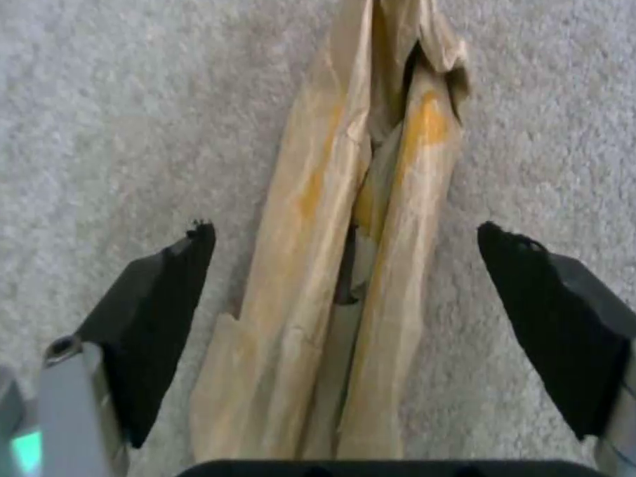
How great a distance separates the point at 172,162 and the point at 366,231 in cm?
9.5

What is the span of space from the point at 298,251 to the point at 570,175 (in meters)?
0.140

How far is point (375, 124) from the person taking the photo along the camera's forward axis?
125mm

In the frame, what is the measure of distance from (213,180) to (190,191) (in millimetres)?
11

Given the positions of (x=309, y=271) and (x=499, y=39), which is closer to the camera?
(x=309, y=271)

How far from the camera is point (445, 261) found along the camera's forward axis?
156mm

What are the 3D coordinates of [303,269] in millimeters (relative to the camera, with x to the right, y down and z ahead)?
(-5, 8, 118)

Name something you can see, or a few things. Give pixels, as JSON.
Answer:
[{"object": "packet", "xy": [350, 266]}]

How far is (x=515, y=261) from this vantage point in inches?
4.13

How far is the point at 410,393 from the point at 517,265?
66mm

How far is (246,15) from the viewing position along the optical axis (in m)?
0.171

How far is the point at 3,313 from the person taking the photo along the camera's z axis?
14.8cm

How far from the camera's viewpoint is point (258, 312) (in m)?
0.125

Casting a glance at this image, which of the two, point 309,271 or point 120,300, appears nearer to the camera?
point 120,300

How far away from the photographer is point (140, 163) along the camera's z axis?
159 mm

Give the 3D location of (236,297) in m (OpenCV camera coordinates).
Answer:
(-0.036, 0.020, 0.150)

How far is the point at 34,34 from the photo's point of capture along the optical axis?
0.550 ft

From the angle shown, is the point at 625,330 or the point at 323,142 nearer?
the point at 625,330
